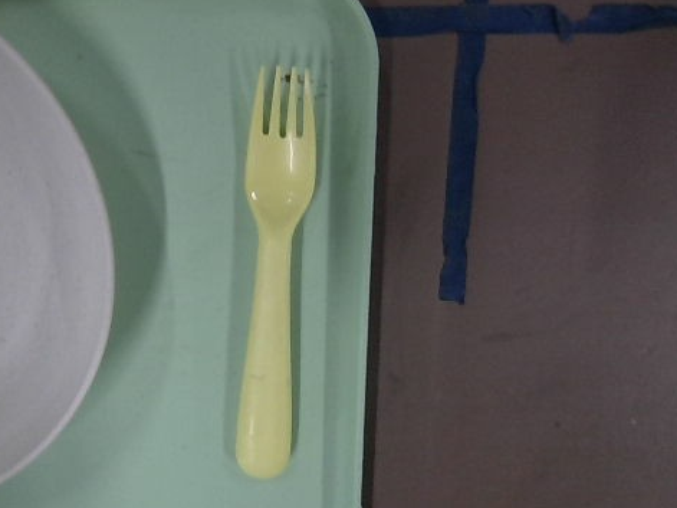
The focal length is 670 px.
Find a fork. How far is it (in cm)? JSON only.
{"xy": [282, 150], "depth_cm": 23.8}
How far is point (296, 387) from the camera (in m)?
0.267
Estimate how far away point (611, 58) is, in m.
0.237
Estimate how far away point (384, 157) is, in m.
0.247
